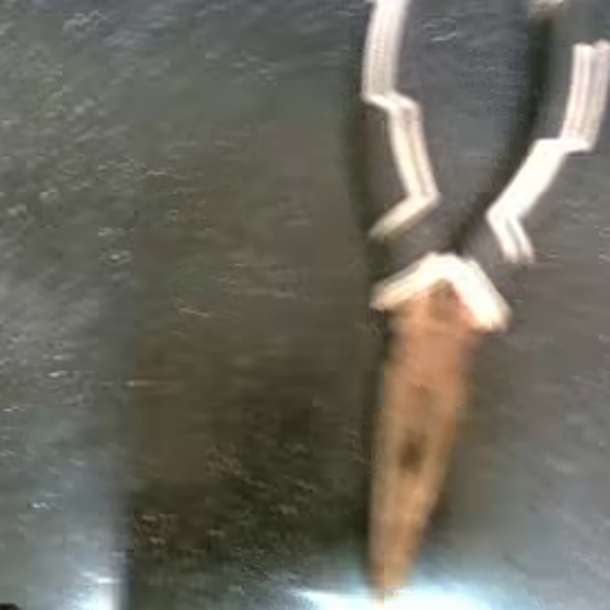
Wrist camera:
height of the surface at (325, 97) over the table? It's 0.000 m up.
